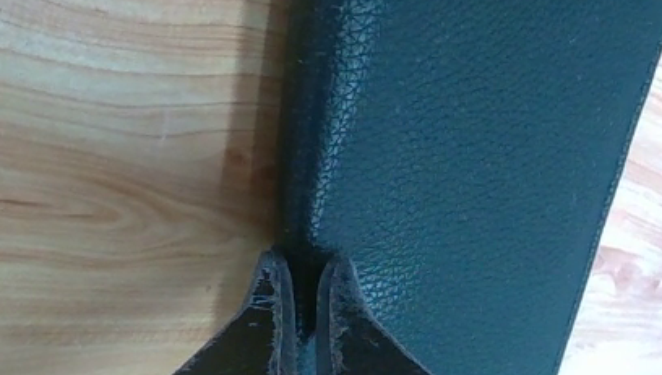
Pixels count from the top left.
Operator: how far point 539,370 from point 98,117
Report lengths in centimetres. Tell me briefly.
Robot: The real-world distance between point 539,370 and point 98,117 is approximately 14.2 centimetres.
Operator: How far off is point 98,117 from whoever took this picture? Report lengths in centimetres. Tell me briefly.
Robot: Point 98,117 sits 11.8 centimetres from the camera.
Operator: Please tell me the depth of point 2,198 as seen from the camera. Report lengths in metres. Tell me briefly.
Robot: The distance between the lens and point 2,198 is 0.112 metres.
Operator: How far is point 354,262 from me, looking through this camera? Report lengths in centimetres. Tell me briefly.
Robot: The depth of point 354,262 is 14.6 centimetres.
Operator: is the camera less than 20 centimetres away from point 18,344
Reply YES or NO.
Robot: YES.
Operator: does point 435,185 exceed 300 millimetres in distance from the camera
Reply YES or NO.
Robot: NO.
